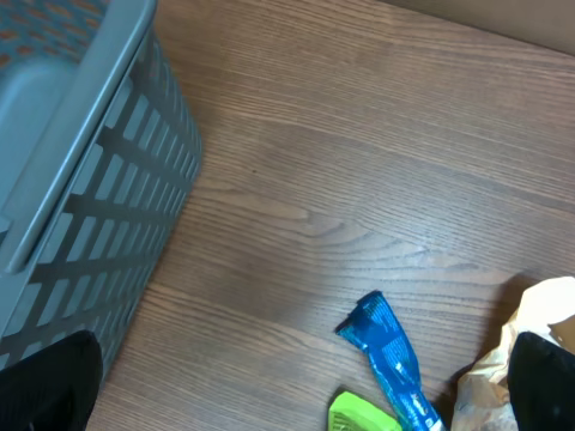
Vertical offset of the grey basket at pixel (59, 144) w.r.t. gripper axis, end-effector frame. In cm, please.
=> 3.3 up
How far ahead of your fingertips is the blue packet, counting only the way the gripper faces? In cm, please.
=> 22.2
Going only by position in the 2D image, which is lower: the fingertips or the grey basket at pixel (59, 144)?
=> the fingertips
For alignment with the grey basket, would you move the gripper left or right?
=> left
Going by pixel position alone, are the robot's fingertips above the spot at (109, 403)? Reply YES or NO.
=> YES
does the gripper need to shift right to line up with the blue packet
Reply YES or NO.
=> YES
